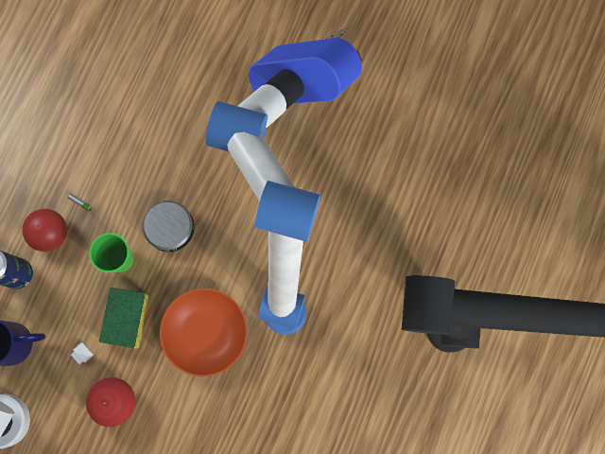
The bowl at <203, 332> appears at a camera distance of 4.7 feet.
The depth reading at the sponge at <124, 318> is 4.6 feet.
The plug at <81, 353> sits 4.7 feet from the camera.
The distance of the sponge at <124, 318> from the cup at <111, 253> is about 0.4 feet.
